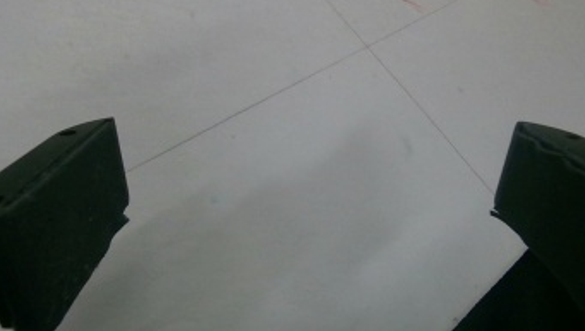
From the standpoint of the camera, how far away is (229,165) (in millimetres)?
136

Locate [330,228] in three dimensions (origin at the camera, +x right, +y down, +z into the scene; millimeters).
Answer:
(14, 23, 134)

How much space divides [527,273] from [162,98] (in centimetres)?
15.4

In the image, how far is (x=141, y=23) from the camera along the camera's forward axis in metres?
0.151

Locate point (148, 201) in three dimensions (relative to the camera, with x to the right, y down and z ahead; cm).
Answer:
(-4.9, 1.2, 12.5)

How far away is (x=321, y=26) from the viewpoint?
17.1 cm

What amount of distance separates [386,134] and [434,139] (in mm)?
22

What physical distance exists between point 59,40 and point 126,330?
10.9 cm

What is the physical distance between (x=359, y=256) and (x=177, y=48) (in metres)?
0.108

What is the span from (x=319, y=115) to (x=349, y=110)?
0.043 ft

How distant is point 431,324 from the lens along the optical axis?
0.423ft

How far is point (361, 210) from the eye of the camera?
0.140m

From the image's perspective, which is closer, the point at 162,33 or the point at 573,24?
the point at 162,33

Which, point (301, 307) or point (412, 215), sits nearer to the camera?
point (301, 307)

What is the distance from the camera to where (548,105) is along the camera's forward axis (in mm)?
182

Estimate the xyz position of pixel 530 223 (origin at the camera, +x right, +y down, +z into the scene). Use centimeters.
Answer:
(5.0, 1.2, 7.8)

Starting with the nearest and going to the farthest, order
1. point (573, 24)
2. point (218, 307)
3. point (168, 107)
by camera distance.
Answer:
point (218, 307) → point (168, 107) → point (573, 24)

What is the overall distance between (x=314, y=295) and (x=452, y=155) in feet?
0.276

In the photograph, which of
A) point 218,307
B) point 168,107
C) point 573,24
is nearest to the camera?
point 218,307

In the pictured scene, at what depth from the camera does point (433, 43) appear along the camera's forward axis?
182mm

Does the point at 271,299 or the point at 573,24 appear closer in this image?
the point at 271,299

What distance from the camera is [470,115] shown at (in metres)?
0.169

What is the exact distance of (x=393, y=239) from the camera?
0.138m
